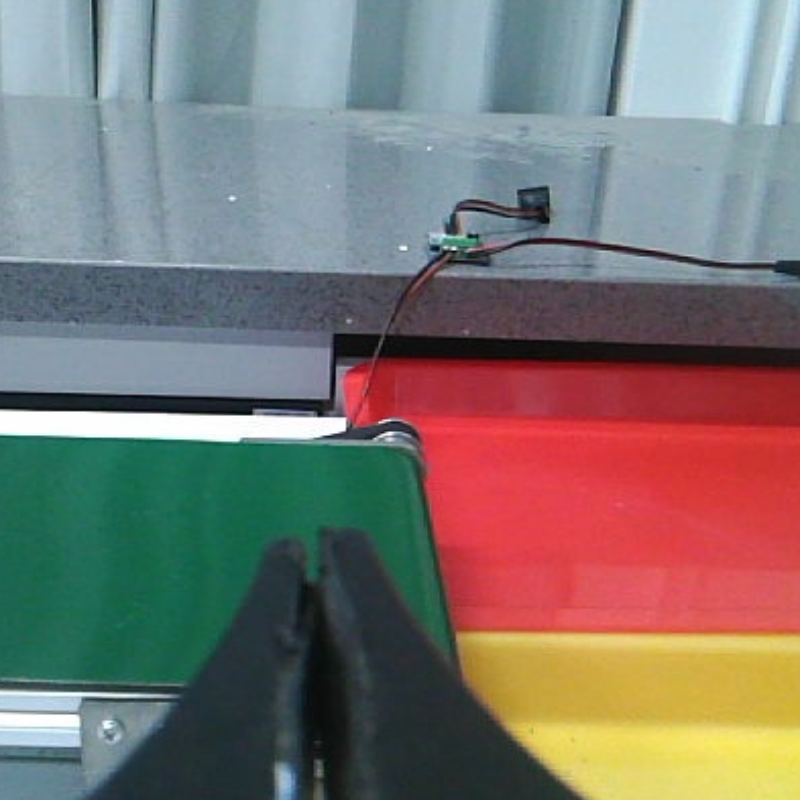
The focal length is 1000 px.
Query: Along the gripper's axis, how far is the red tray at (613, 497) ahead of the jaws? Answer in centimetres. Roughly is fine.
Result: approximately 36 cm
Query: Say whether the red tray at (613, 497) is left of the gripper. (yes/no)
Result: no
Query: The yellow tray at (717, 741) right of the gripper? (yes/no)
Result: yes
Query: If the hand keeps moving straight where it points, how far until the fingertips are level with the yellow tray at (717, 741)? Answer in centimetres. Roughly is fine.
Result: approximately 19 cm
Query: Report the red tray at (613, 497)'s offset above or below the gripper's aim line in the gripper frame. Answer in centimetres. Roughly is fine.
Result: 19 cm down
